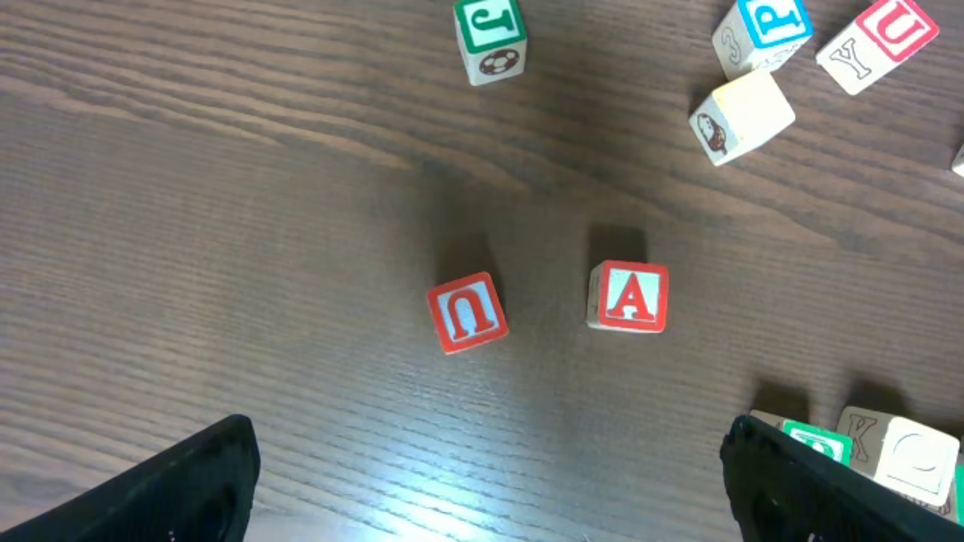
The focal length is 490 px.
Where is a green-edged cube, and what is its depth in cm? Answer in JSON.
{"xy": [832, 441], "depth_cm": 20.8}
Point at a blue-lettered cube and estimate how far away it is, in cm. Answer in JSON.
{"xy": [764, 29], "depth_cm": 23.3}
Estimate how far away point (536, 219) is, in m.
0.25
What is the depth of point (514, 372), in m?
0.24
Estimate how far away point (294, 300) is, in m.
0.25
